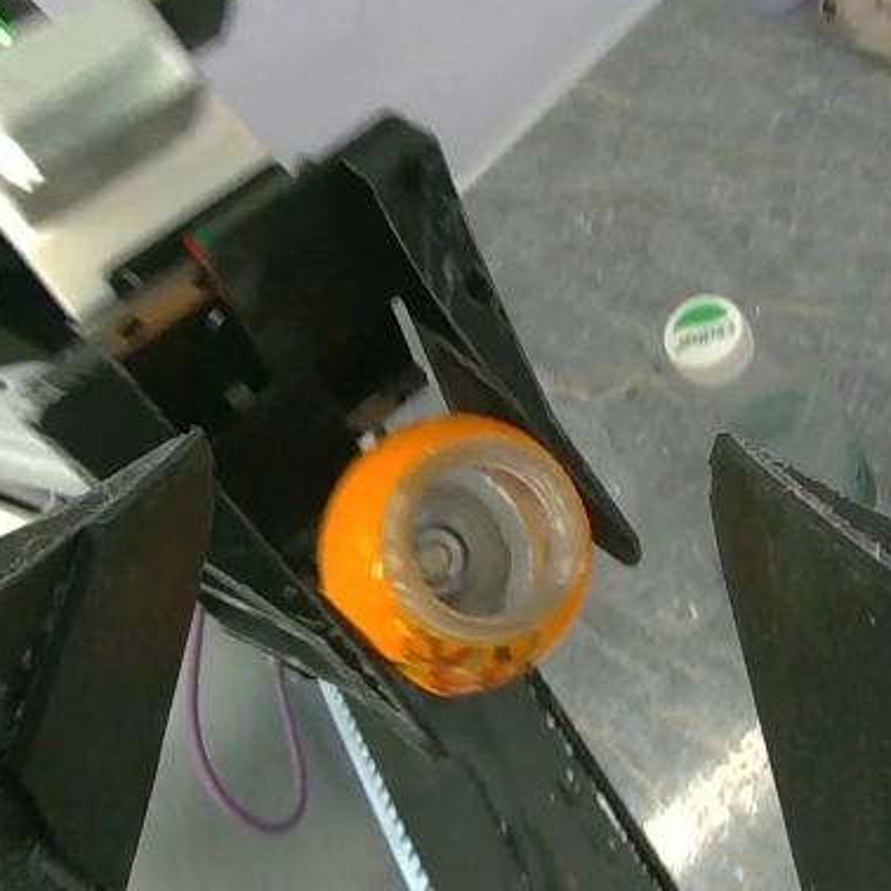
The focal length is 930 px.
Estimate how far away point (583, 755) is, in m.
0.525
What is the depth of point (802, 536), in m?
0.108
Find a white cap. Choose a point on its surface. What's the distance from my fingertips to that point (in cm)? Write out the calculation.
Where the fingertips would meet: pixel (462, 456), depth: about 14.9 cm
White cap: pixel (705, 338), depth: about 35.0 cm
Ahead = object depth - fingertip depth = 35.0 - 14.9 = 20.1 cm
Right of the fingertips: about 9.0 cm
Down from the fingertips: about -1.6 cm
Distance = sqrt(ahead^2 + right^2 + down^2) = sqrt(20.1^2 + 9.0^2 + (-1.6)^2) = 22.1 cm
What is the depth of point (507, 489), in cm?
20.3
